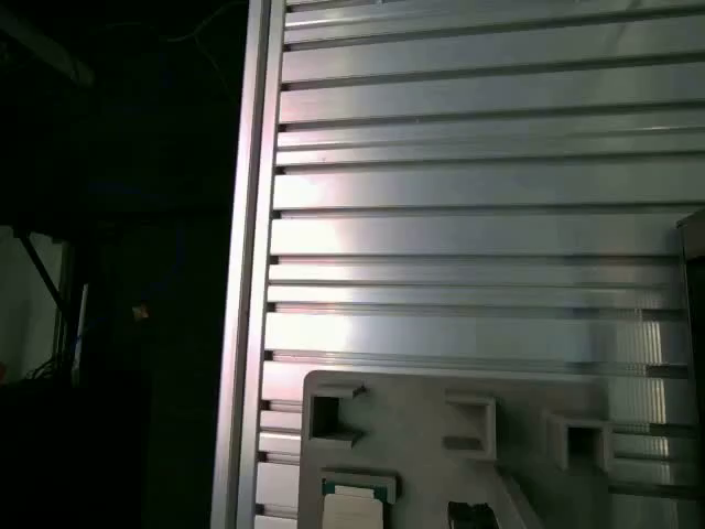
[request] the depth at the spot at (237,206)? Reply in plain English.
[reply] Roughly 36.7 centimetres.
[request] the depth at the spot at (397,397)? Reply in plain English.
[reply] Roughly 33.5 centimetres.
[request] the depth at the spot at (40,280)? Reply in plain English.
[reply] Roughly 124.1 centimetres.
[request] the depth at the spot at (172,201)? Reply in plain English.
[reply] Roughly 129.3 centimetres.
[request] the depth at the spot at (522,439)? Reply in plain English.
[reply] Roughly 32.9 centimetres.
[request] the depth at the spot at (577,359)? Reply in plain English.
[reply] Roughly 33.1 centimetres.
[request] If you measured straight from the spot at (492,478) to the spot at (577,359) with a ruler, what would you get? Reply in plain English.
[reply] approx 11.1 centimetres
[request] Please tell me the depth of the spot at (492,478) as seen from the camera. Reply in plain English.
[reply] The camera is 32.9 centimetres from the spot at (492,478).
